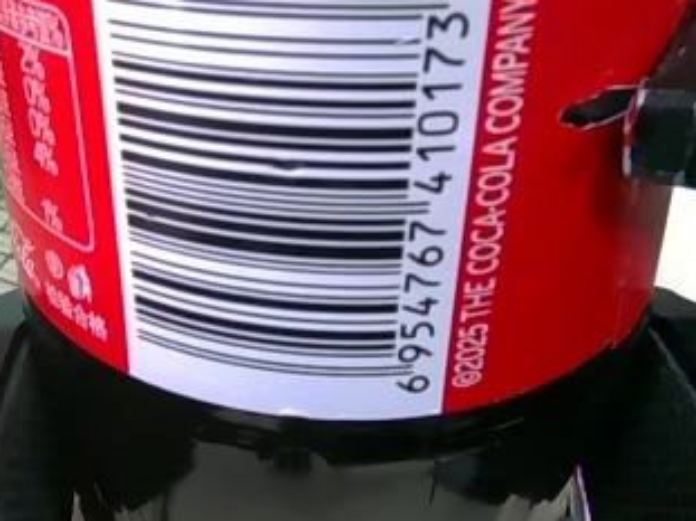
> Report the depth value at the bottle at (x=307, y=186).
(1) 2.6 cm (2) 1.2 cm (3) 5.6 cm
(3) 5.6 cm
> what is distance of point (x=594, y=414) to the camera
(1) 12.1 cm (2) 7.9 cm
(2) 7.9 cm
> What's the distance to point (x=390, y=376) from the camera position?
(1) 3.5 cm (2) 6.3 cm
(2) 6.3 cm
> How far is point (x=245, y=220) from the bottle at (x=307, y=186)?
0.5 cm
